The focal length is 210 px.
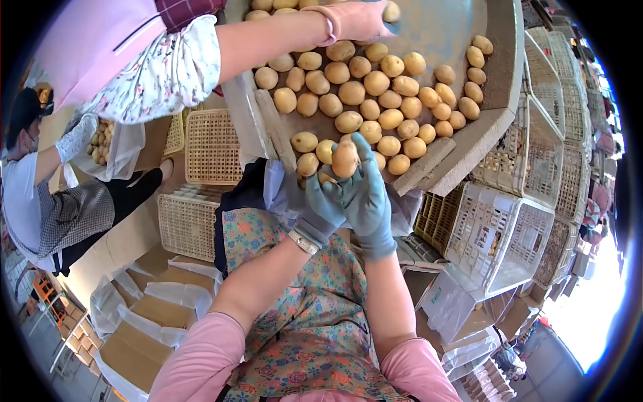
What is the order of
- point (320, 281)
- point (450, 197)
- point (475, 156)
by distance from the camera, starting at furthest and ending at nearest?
point (450, 197) → point (320, 281) → point (475, 156)

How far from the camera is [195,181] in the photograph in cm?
86.8

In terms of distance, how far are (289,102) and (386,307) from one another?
409 mm

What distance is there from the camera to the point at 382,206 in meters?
0.290

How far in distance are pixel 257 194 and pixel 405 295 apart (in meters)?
0.426

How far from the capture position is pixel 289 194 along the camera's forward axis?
0.668m

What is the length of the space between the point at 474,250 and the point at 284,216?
67.5cm

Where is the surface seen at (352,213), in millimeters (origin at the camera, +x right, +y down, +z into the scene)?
(65, 13, 342)

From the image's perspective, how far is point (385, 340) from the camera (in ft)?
1.057

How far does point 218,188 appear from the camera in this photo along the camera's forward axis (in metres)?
1.146

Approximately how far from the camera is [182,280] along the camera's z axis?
0.768m

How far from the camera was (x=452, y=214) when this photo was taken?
29.09 inches

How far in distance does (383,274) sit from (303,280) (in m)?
0.298

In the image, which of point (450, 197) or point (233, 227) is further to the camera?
point (450, 197)

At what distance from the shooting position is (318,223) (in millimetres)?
392

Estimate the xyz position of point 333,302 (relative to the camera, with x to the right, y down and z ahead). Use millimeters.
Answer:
(51, 257, 510)

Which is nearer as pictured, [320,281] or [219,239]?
[219,239]

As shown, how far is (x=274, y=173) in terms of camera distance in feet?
1.719

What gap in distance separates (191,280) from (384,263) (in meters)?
0.868

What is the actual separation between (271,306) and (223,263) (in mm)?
140

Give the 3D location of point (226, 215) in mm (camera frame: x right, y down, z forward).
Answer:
(-171, 20, 382)

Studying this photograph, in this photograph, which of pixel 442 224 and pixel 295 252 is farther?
pixel 442 224

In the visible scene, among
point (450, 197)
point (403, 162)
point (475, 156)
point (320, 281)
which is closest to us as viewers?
point (475, 156)
